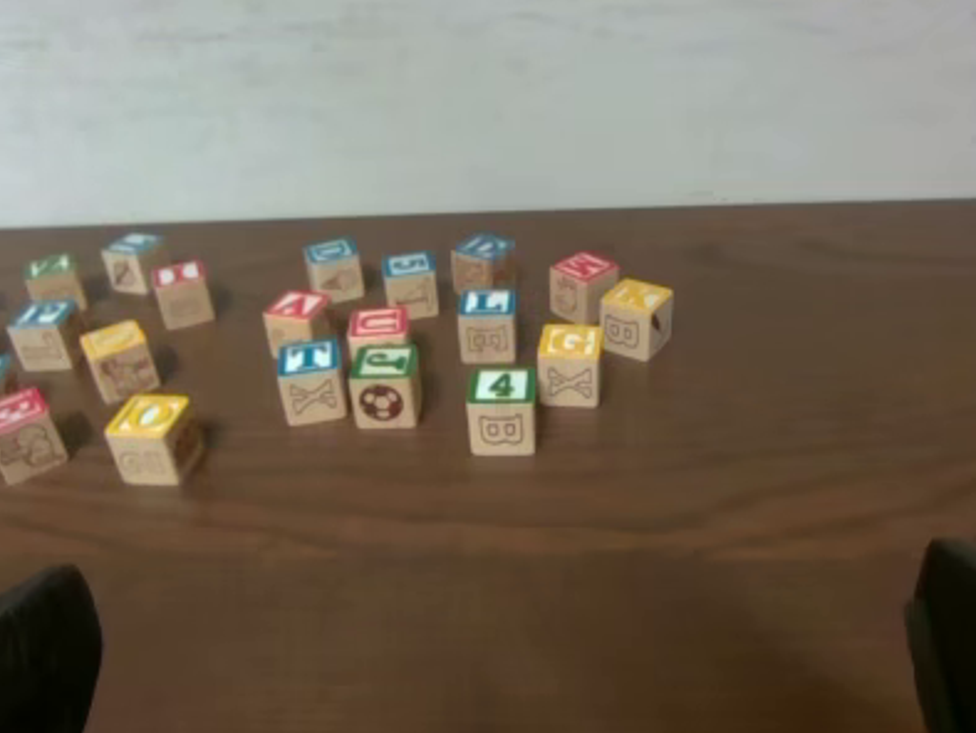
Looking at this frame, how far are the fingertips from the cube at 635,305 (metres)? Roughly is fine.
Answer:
Around 0.35 m to the cube at 635,305.
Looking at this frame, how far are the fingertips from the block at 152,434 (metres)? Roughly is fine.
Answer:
Around 0.30 m to the block at 152,434.
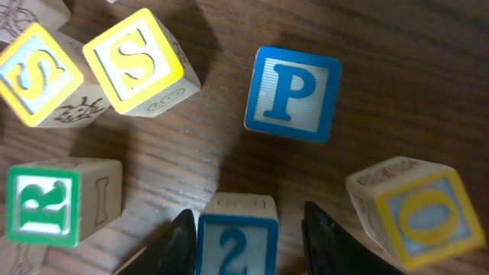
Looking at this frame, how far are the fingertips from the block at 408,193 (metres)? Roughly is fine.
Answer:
Around 0.06 m to the block at 408,193.
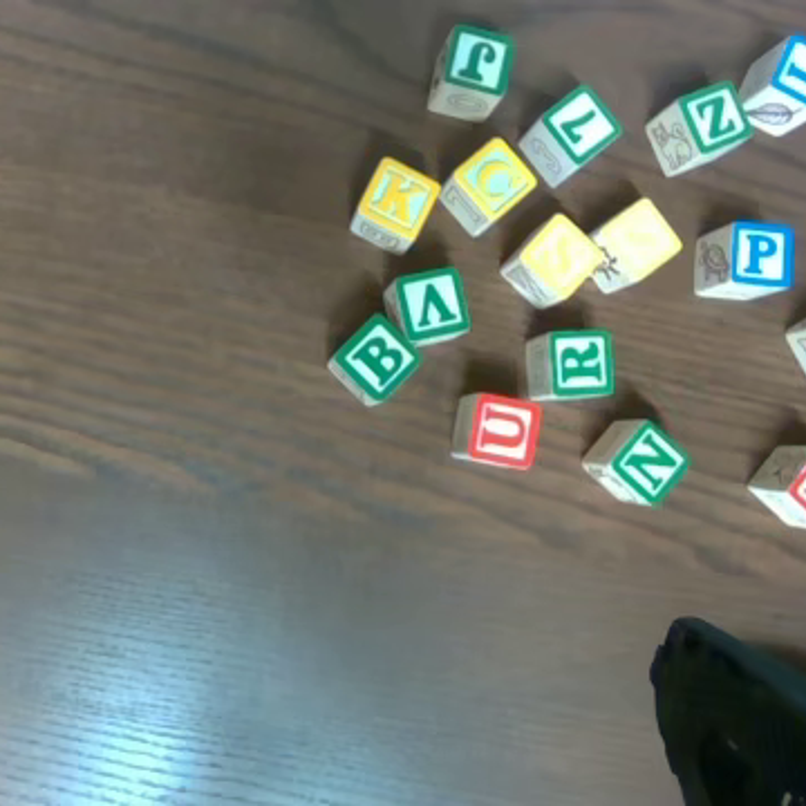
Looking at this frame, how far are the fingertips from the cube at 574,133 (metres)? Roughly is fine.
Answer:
Around 0.32 m to the cube at 574,133.
